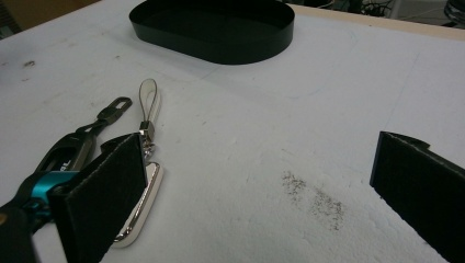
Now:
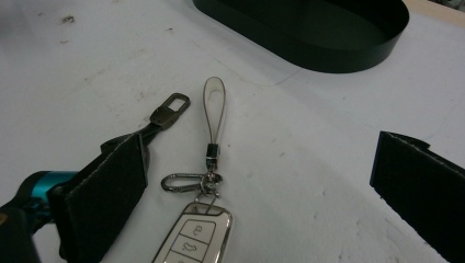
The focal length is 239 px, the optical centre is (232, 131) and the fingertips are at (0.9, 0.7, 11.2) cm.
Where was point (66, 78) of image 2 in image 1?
[26, 104]
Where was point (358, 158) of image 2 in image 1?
[262, 115]
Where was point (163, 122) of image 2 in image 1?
[108, 116]
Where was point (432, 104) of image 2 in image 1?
[319, 71]
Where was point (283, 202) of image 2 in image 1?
[204, 153]
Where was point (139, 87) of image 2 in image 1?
[90, 99]
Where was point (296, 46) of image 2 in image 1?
[213, 48]
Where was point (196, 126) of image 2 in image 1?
[136, 117]
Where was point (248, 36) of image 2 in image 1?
[181, 51]
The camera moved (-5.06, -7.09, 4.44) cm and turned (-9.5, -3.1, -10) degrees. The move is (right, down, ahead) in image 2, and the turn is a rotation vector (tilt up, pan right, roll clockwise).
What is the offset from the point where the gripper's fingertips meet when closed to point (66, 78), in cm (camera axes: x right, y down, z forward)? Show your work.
Match in image 1: (26, 104)
Lens distortion: small
Without the rotation = (26, 104) rotated by (9.5, 3.1, 10) degrees = (50, 30)
Parallax in y = 30 − 78 = -48 px
Pixels from centre = 30 − 131 = -101 px
Depth = (focal length × move down − pixels from centre × move ahead) / parallax = (239 × (-7.09) − (-101) × 4.44) / (-48) = (-1694.51 − (-448.44)) / (-48) = -1246.07 / (-48) = 26.0 cm
Right of the camera ≈ -18.2 cm
Down from the camera ≈ -5.8 cm
Offset = (right, down, depth) − fingertips = (-18.2, -5.8, 26.0) − (0.9, 0.7, 11.2) = (-19.1, -6.5, 14.8) cm
Between the fingers? no
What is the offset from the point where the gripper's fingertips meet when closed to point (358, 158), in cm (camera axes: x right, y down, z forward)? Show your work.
Match in image 1: (262, 115)
Lens distortion: small
Without the rotation = (262, 115) rotated by (9.5, 3.1, 10) degrees = (282, 81)
Parallax in y = 81 − 158 = -77 px
Pixels from centre = 81 − 131 = -50 px
Depth = (focal length × move down − pixels from centre × move ahead) / parallax = (239 × (-7.09) − (-50) × 4.44) / (-77) = (-1694.51 − (-222)) / (-77) = -1472.51 / (-77) = 19.1 cm
Right of the camera = (x − centre x) × depth / focal length = (358 − 232) × 19.1 / 239 = 10.1 cm
Down from the camera = (y − centre y) × depth / focal length = (158 − 131) × 19.1 / 239 = 2.2 cm
Offset = (right, down, depth) − fingertips = (10.1, 2.2, 19.1) − (0.9, 0.7, 11.2) = (9.2, 1.5, 7.9) cm
Between the fingers? no
